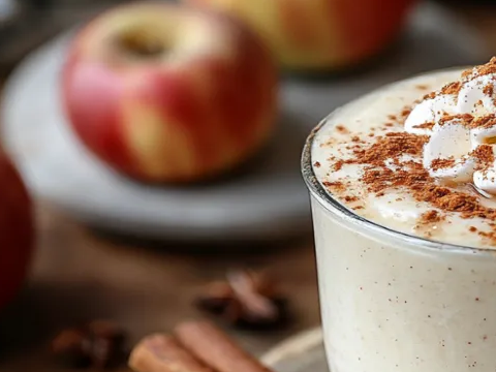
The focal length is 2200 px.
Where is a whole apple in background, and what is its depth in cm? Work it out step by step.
Pixel: (167, 90)
Edge pixels: (61, 75), (275, 104)
Apparent size = sqrt((275 - 61)**2 + (104 - 75)**2) = 216 px
Physical size ~ 6.8 cm
Distance from the camera = focal length * physical size / apparent size = 2200 * 6.8 / 216 = 69.3 cm
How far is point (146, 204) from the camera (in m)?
0.691
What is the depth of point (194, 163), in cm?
69.5
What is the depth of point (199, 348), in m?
0.557
